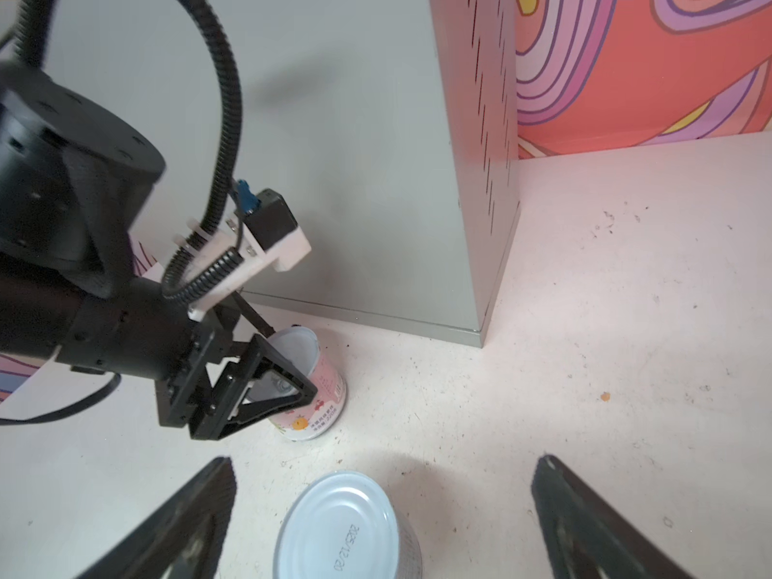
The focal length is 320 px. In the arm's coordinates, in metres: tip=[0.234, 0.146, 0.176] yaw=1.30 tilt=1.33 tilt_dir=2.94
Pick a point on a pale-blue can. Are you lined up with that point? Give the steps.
Pale-blue can: at (340, 527)
Spot straight below the gripper: below the picture
Error right in the picture ≈ -0.057 m
Error up in the picture ≈ 0.019 m
Picture right, in the arm's axes = (cos(yaw), sin(yaw)) = (cos(1.30), sin(1.30)) = (0.267, 0.964)
Picture up, in the arm's axes = (-sin(yaw), cos(yaw)) = (-0.964, 0.267)
Move = error right × picture right + error up × picture up = -0.057 × (0.267, 0.964) + 0.019 × (-0.964, 0.267) = (-0.034, -0.050) m
New position = tip + move = (0.234, 0.146) + (-0.034, -0.050) = (0.200, 0.096) m
Length of the move = √((-0.034)² + (-0.050)²) = 0.060 m
Lined up (within 0.02 m)? 0.060 ≥ 0.02, so no
